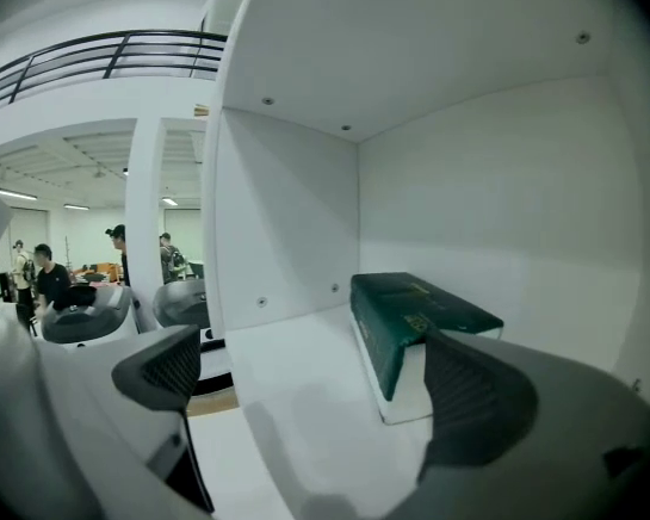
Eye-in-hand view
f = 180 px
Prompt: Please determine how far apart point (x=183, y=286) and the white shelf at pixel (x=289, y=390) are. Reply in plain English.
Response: It comes to 1.116 m.

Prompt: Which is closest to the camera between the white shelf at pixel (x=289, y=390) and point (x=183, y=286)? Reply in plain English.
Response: Pretty sure it's the white shelf at pixel (x=289, y=390).

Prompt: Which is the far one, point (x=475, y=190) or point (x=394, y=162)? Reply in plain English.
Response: The more distant is point (x=394, y=162).

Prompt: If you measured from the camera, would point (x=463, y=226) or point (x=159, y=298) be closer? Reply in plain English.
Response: Point (x=463, y=226) is nearer the lens.

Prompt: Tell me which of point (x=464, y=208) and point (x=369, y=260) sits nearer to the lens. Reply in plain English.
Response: Point (x=464, y=208), it seems.

